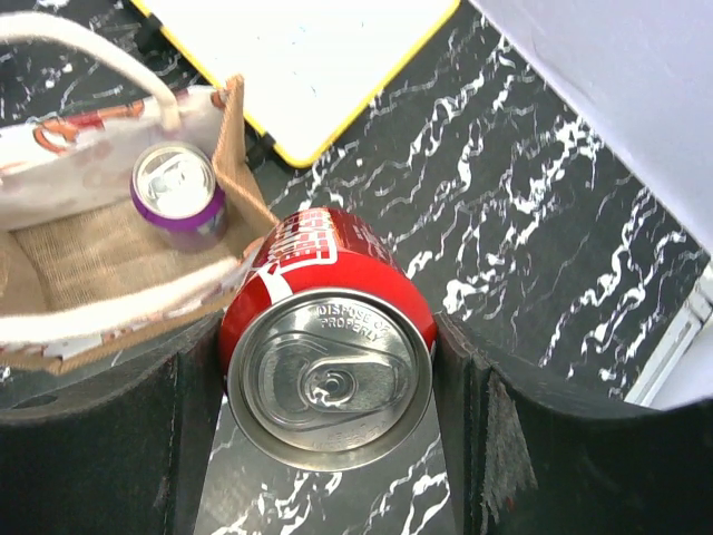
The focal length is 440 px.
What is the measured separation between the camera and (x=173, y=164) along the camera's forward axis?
30.5 cm

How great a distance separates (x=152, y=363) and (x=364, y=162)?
38.6 centimetres

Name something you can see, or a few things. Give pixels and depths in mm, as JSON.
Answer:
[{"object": "red can", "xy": [329, 336], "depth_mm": 109}, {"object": "bag", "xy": [101, 246], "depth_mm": 385}]

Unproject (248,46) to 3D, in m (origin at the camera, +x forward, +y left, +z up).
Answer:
(0.393, 0.098, 0.204)

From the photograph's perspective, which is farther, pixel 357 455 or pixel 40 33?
pixel 40 33

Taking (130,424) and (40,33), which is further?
(40,33)

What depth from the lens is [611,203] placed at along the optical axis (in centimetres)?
53.6

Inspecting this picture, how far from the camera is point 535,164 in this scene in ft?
1.694

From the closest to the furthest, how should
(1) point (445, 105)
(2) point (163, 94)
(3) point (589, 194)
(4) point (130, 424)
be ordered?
(4) point (130, 424)
(2) point (163, 94)
(1) point (445, 105)
(3) point (589, 194)

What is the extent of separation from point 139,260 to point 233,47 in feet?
0.691

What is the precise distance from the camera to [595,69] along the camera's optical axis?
499 millimetres

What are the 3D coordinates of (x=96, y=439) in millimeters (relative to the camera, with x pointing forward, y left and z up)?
(77, 47, -30)

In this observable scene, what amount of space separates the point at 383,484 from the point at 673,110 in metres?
0.502

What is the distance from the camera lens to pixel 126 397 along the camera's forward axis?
86 millimetres

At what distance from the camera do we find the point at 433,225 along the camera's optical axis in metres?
0.473

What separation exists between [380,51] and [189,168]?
0.193m

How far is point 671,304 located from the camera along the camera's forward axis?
53.8 centimetres

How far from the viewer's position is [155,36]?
1.308 feet
